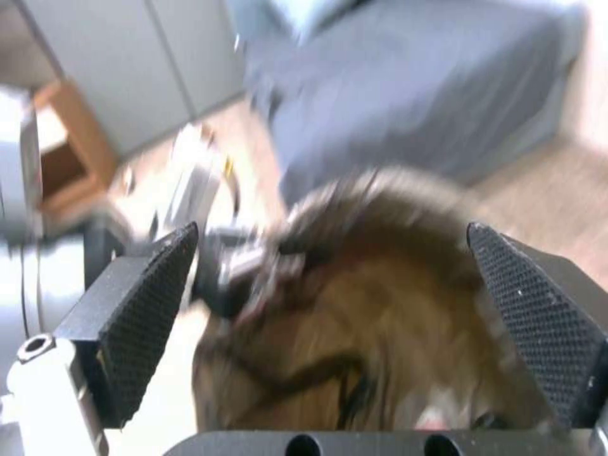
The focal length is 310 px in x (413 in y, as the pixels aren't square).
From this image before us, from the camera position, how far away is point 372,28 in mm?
955

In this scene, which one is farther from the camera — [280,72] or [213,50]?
[213,50]

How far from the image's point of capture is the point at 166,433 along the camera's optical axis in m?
0.661

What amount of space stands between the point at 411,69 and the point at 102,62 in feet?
5.717

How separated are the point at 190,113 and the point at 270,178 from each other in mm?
1000

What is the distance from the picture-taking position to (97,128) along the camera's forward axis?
184.4 cm

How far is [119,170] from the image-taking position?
6.294 feet

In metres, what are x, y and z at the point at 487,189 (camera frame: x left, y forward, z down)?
(-0.493, 0.826, -0.077)

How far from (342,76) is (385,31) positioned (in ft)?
0.750

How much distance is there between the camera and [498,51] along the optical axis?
0.658 meters

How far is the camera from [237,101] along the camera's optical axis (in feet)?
6.236

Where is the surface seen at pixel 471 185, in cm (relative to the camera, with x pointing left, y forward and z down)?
(-45.9, 84.3, -8.6)

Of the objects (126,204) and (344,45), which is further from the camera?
(126,204)

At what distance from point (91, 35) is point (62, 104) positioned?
31.9 cm

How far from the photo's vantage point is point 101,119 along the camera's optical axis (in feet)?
6.035

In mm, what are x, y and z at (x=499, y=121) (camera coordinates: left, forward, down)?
(-456, 715, -184)

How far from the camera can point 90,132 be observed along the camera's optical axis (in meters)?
1.795

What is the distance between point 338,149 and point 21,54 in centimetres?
195.1

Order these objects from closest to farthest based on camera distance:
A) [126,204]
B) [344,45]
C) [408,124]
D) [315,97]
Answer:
[408,124] < [315,97] < [344,45] < [126,204]

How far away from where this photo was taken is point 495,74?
2.175ft

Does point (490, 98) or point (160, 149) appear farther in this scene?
point (160, 149)

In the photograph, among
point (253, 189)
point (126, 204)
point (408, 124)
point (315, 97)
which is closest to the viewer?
point (408, 124)

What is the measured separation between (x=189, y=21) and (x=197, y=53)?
0.428 ft
